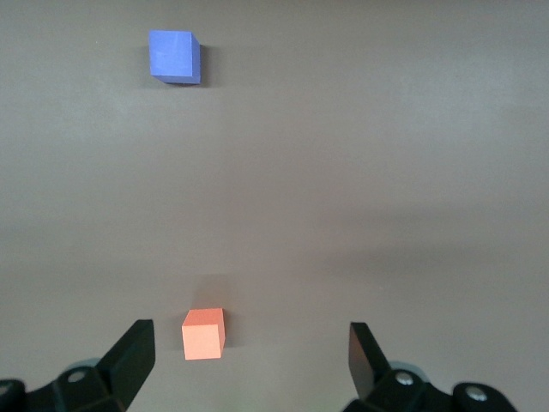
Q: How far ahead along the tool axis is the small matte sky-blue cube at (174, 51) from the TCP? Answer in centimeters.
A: 33.1 cm more.
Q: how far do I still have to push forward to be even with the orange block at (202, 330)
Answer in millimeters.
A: Estimated 369 mm.
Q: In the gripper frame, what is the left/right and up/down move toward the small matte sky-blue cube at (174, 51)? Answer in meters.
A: Move 0.130 m to the left and 0.243 m up.
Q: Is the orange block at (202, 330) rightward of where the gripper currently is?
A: no
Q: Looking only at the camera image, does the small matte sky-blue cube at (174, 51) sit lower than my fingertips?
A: No.
